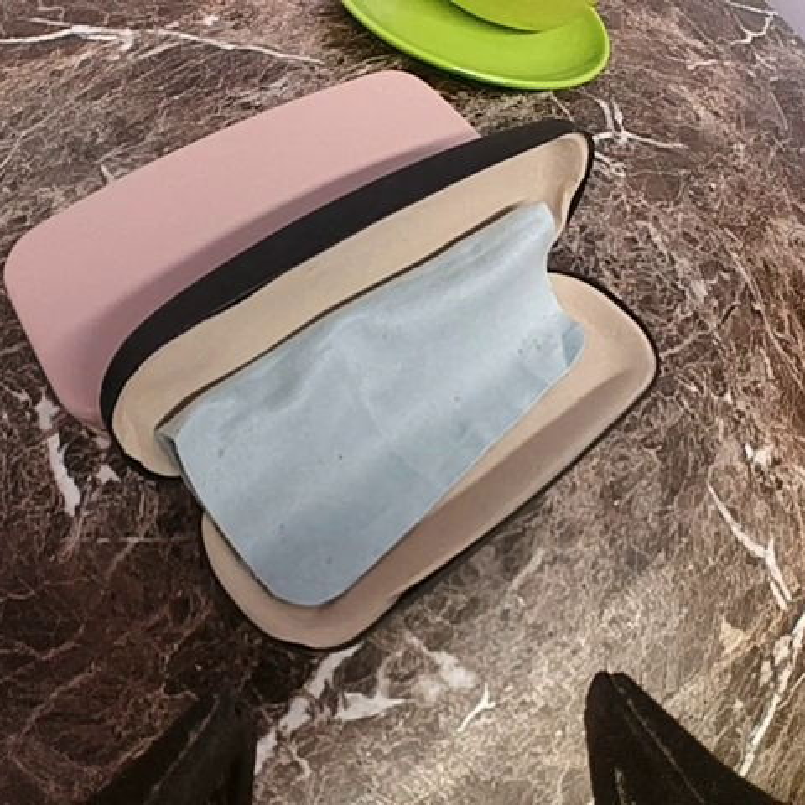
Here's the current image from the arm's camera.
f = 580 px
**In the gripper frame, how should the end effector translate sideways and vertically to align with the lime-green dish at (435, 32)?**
The gripper should go 0.9cm right and 15.5cm up.

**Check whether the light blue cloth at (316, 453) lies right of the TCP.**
No.

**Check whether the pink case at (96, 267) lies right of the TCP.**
No.

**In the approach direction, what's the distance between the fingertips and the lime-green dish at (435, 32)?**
Around 23.0cm forward.

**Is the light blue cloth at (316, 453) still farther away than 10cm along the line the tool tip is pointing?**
No.

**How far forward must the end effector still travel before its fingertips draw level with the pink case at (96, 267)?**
I'd say 8.4cm.

